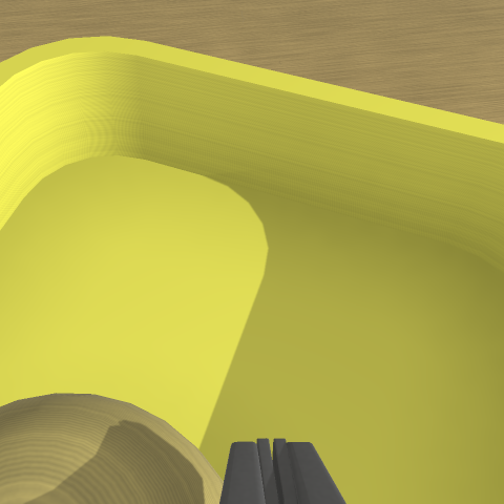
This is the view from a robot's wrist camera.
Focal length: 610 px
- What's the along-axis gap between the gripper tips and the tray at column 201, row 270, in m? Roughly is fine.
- 0.10 m more.
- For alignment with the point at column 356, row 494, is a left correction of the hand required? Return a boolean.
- False
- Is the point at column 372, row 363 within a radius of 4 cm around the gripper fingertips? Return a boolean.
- False
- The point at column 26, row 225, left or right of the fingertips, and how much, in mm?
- About 65 mm to the left.
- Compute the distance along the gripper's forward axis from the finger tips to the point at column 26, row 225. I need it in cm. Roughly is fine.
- The point at column 26, row 225: 11 cm.
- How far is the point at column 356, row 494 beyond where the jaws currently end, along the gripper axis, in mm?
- 43 mm ahead.
